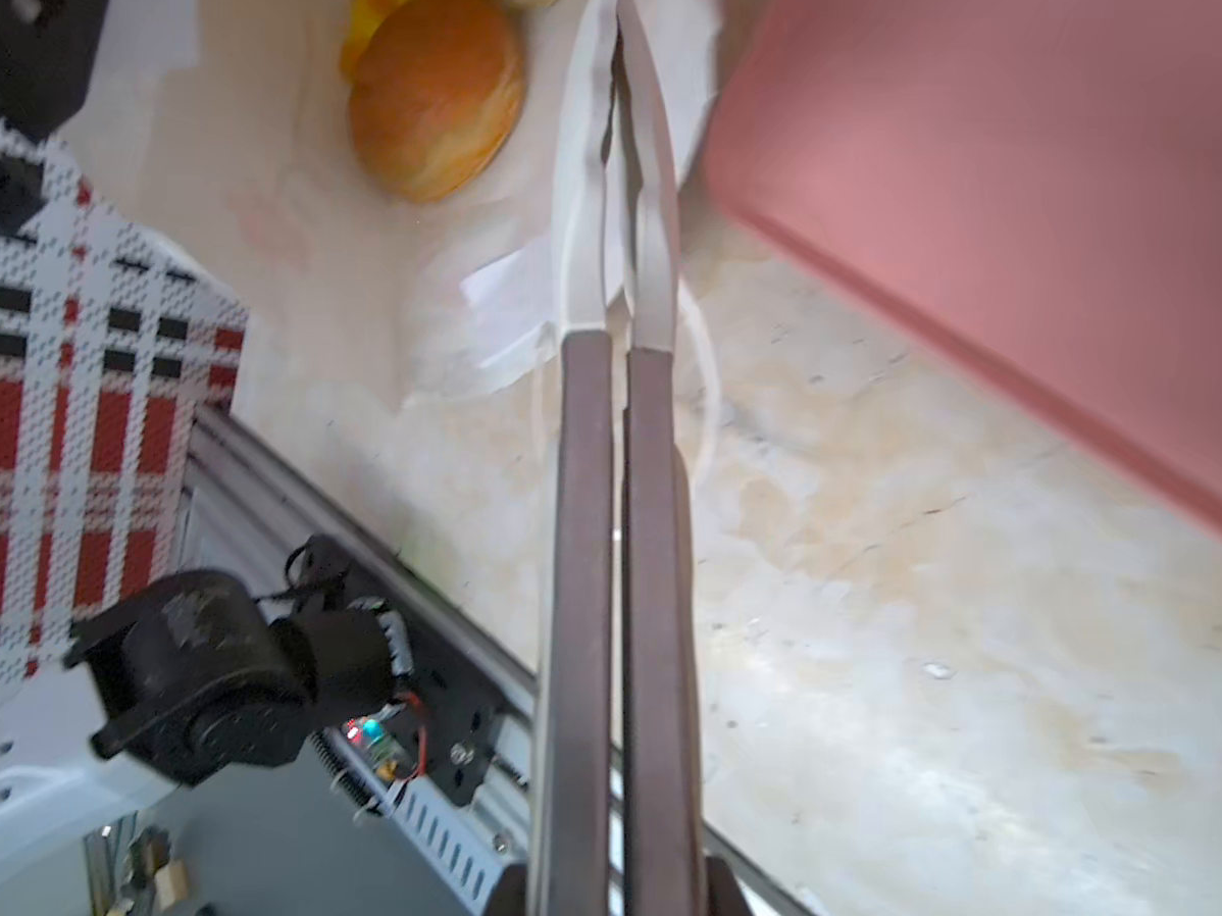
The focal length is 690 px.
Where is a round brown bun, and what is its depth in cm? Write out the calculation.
Position in the image: (439, 75)
Edges: (363, 165), (510, 17)
Apparent size = sqrt((510 - 363)**2 + (165 - 17)**2) = 209 px
Real size ~ 9.0 cm
Distance = focal length * real size / apparent size = 690 * 9.0 / 209 = 29.7 cm
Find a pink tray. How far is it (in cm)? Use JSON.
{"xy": [1077, 135], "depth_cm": 21.3}
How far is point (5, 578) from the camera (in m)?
0.54
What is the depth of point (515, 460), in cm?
36.5
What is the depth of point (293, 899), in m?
0.50
